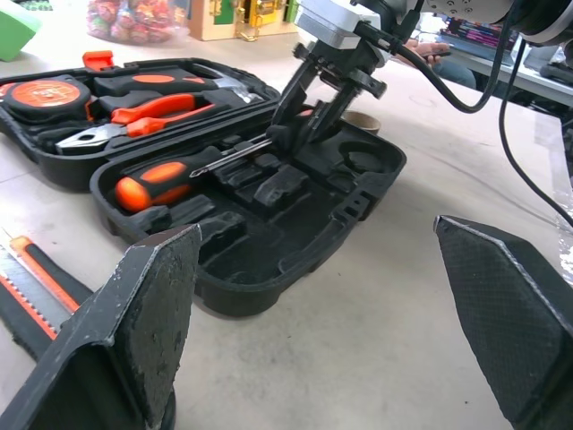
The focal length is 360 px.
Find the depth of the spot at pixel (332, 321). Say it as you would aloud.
One hundred ninety-nine millimetres.
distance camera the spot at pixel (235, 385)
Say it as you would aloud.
One hundred sixty millimetres.
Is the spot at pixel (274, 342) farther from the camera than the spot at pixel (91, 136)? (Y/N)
N.
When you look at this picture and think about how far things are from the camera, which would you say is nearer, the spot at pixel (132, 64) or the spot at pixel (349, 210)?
The spot at pixel (349, 210).
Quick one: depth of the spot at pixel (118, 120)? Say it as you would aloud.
Two hundred seventy-three millimetres.
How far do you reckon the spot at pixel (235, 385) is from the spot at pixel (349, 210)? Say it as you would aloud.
One hundred thirty-three millimetres.
